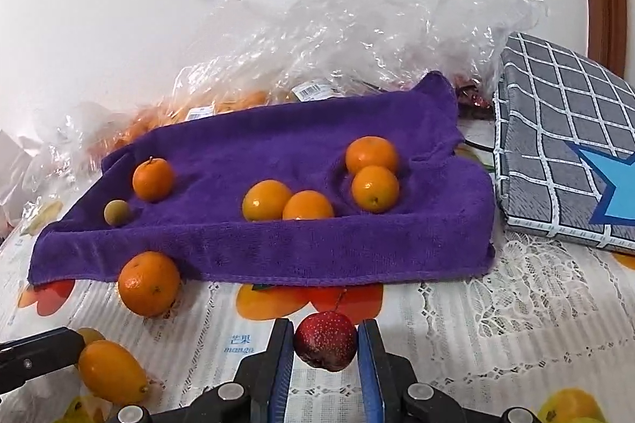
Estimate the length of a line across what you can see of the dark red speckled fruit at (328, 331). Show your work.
Real size ≈ 2.2 cm
Edges: (319, 368), (333, 311)
Apparent size = √((333 − 319)² + (368 − 311)²) = 59 px
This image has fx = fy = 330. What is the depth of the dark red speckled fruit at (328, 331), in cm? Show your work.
Depth = focal length × real size ÷ apparent size = 330 × 2.2 ÷ 59 = 12.3 cm
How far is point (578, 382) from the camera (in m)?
0.112
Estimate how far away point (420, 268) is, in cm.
16.6
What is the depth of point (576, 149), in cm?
21.5
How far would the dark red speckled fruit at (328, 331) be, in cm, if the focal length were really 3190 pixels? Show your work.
Depth = focal length × real size ÷ apparent size = 3190 × 2.2 ÷ 59 = 118.9 cm
